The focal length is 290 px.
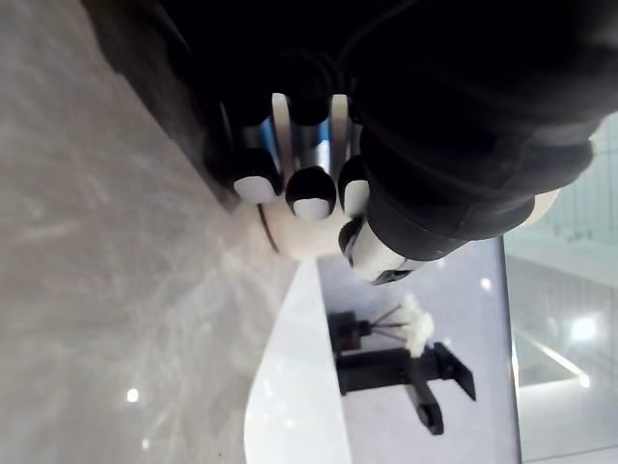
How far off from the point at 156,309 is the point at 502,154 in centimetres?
9.2

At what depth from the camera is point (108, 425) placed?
0.07m

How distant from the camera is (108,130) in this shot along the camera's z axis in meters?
0.07

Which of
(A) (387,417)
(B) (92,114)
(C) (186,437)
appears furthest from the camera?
(A) (387,417)

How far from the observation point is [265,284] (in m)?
0.17

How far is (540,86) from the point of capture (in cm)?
4.0

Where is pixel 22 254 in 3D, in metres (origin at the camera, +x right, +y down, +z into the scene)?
(-0.052, 0.002, 0.050)

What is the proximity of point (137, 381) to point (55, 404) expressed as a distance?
0.069ft

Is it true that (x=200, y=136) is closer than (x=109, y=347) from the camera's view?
No

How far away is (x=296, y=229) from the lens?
0.18 meters

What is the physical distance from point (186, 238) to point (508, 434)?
26.60 inches

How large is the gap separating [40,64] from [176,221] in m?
0.05

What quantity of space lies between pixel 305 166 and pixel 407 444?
56.8cm

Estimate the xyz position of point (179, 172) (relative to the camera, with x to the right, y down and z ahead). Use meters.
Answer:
(-0.041, -0.021, 0.087)

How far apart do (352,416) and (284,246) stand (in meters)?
0.44

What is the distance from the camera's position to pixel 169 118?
3.05 inches

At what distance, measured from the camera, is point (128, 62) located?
2.65 inches

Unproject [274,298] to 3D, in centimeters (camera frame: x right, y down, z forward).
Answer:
(-2.8, 3.8, 19.3)

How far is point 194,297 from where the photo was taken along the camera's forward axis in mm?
99

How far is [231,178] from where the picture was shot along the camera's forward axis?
0.11m

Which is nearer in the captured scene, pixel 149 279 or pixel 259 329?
pixel 149 279

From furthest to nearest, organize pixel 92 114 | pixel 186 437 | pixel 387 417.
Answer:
pixel 387 417, pixel 186 437, pixel 92 114
